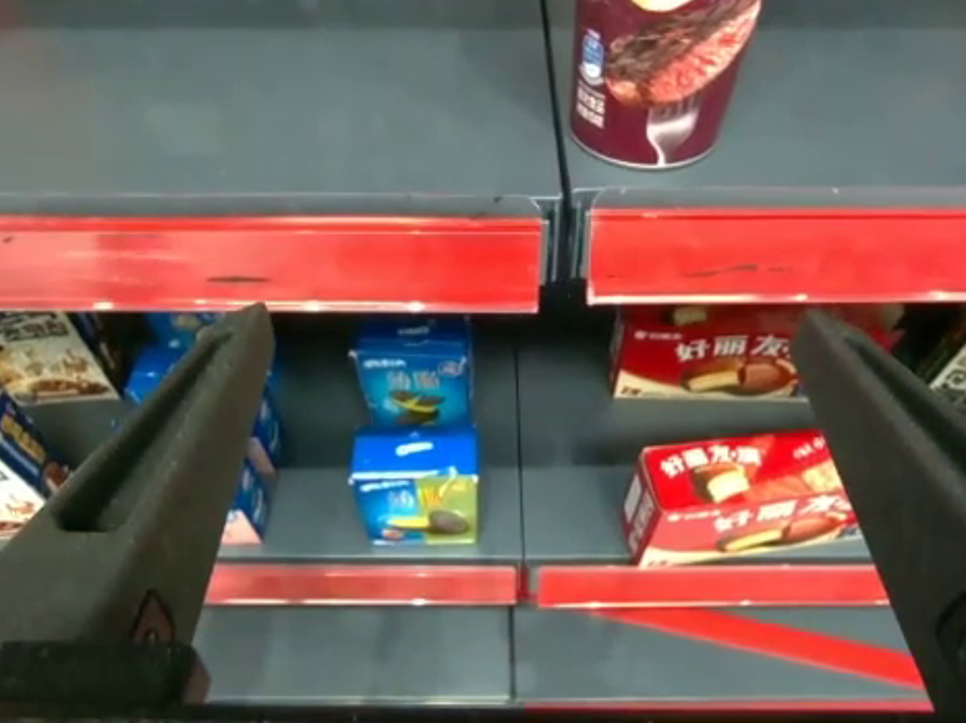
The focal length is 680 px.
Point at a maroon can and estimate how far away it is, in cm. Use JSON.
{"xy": [666, 61], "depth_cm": 25.1}
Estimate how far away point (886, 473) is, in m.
0.10
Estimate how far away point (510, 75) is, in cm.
33.0
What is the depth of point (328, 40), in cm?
35.0
